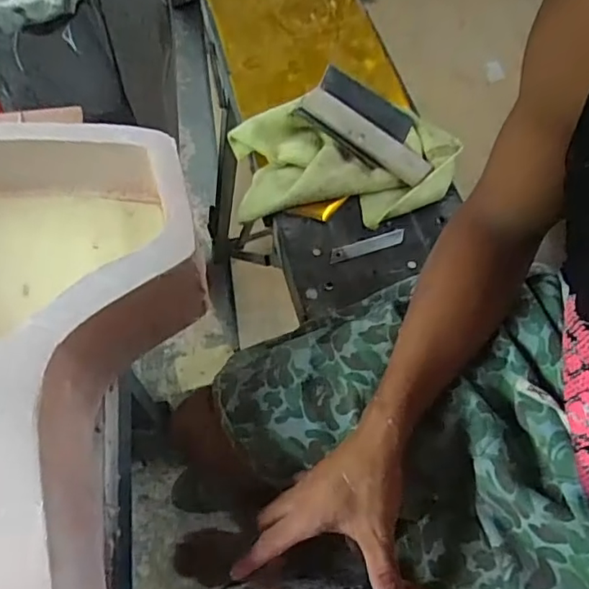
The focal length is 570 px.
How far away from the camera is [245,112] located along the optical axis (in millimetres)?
842

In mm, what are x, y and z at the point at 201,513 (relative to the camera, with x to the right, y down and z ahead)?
(-201, 473, 1237)

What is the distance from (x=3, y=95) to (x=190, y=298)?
1.850 ft

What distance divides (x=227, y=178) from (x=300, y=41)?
1.032ft

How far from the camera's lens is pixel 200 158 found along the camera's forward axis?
1591mm

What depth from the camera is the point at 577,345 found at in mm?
395

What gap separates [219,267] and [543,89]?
1.131 m

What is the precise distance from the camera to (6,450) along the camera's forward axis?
1.375 feet

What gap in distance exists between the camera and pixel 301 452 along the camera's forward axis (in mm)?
533

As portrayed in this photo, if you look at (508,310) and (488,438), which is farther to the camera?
(508,310)

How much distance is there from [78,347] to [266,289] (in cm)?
93.3

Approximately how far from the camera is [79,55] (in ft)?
3.088

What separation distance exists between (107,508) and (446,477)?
12.57 inches

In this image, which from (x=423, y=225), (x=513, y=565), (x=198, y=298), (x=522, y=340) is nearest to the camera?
(x=513, y=565)

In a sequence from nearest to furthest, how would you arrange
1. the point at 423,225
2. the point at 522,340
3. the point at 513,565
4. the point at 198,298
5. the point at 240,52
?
the point at 513,565 → the point at 522,340 → the point at 198,298 → the point at 423,225 → the point at 240,52

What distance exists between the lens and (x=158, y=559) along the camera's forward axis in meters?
1.177

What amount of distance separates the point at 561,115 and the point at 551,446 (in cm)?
24.7

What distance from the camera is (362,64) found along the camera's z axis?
2.870ft

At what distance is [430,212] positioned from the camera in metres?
0.749

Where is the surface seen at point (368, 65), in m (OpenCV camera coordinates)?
(0.112, -0.349, 0.874)

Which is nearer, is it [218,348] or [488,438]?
[488,438]

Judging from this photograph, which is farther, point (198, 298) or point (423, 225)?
point (423, 225)

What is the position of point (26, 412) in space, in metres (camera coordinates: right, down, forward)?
(-0.203, 0.089, 0.434)
